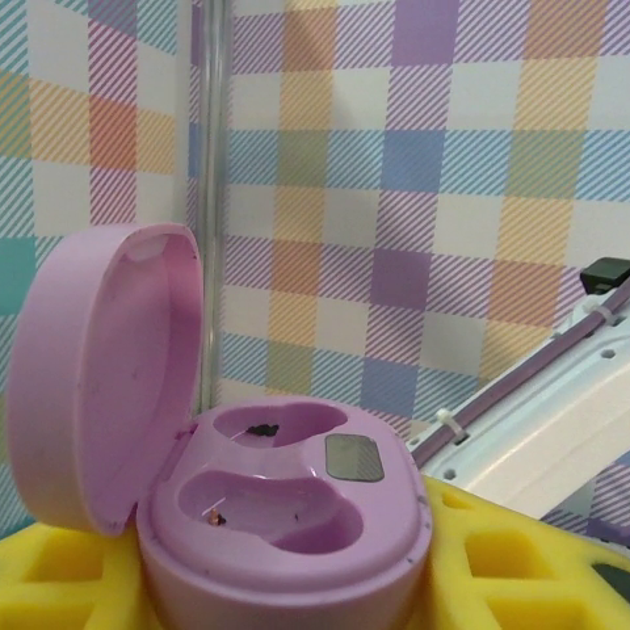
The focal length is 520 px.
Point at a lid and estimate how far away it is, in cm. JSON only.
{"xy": [104, 357], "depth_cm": 6.6}
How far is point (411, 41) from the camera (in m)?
0.732
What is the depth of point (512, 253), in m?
0.724
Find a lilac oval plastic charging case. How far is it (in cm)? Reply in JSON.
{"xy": [280, 511], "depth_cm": 7.1}
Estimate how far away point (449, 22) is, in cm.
70.8
